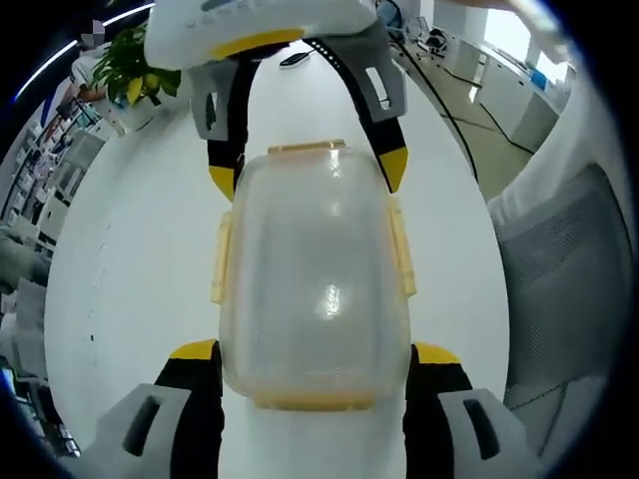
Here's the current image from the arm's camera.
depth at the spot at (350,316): 4.1 in
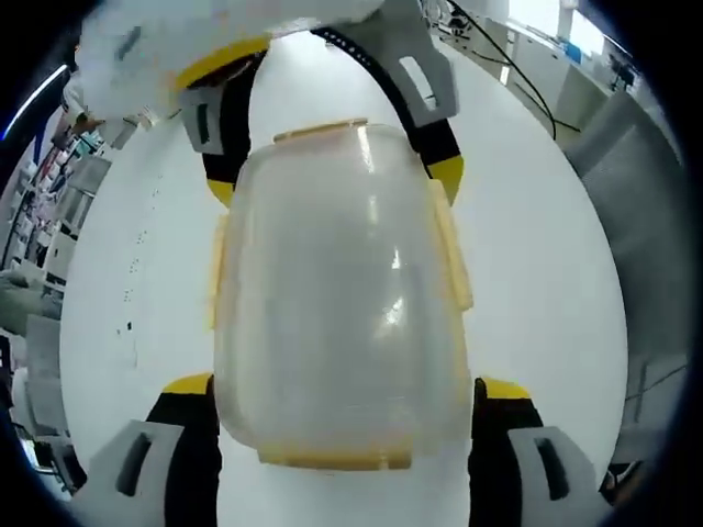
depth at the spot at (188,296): 7.3 in
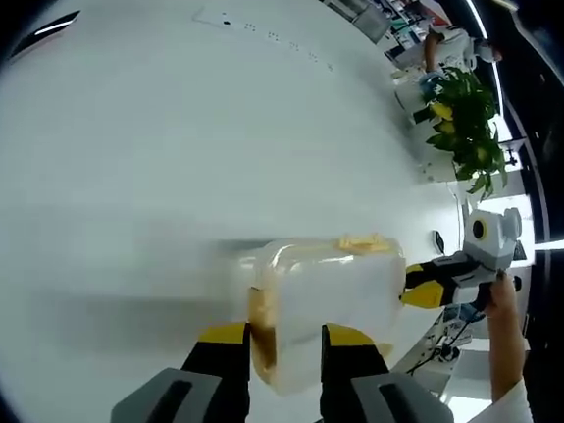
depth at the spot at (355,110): 13.4 in
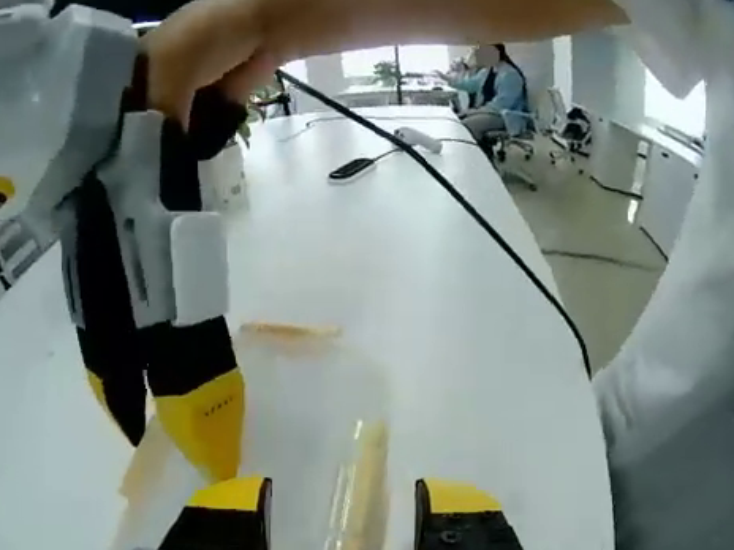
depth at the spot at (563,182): 103.5 in
